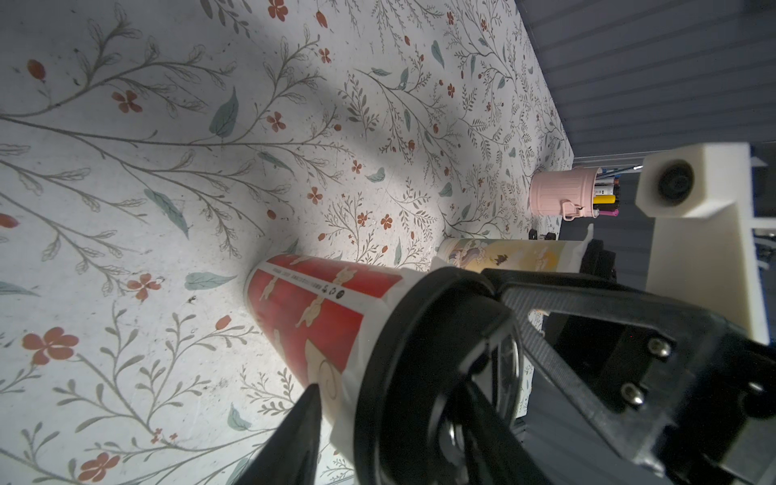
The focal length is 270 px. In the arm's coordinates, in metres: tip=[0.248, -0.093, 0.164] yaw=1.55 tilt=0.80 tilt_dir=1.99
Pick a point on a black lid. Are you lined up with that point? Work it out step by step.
Black lid: pixel (419, 378)
Spot straight below the gripper: (387, 396)
Gap right in the image ~ -0.002 m
Gap up in the image ~ 0.015 m
Image right, in the arm's axes = (cos(yaw), sin(yaw)) = (cos(1.55), sin(1.55)) = (0.021, 1.000)
Image up, in the arm's axes = (-sin(yaw), cos(yaw)) = (-1.000, 0.021)
Move = gap right * image right + gap up * image up = -0.002 * (0.021, 1.000) + 0.015 * (-1.000, 0.021) = (-0.015, -0.002) m
Target = tip + move = (0.248, -0.093) + (-0.015, -0.002) = (0.233, -0.095) m
Length of the move = sqrt((-0.015)**2 + (-0.002)**2) = 0.015 m
Lined up (within 0.02 m)? 0.015 < 0.02, so yes
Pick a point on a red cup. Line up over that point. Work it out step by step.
Red cup: pixel (310, 320)
Spot straight below the gripper: (387, 396)
Gap right in the image ~ -0.003 m
Gap up in the image ~ 0.012 m
Image right, in the arm's axes = (cos(yaw), sin(yaw)) = (cos(1.55), sin(1.55)) = (0.021, 1.000)
Image up, in the arm's axes = (-sin(yaw), cos(yaw)) = (-1.000, 0.021)
Move = gap right * image right + gap up * image up = -0.003 * (0.021, 1.000) + 0.012 * (-1.000, 0.021) = (-0.012, -0.003) m
Target = tip + move = (0.248, -0.093) + (-0.012, -0.003) = (0.236, -0.096) m
Length of the move = sqrt((-0.012)**2 + (-0.003)**2) = 0.012 m
Lined up to begin with (within 0.02 m)? 0.012 < 0.02, so yes
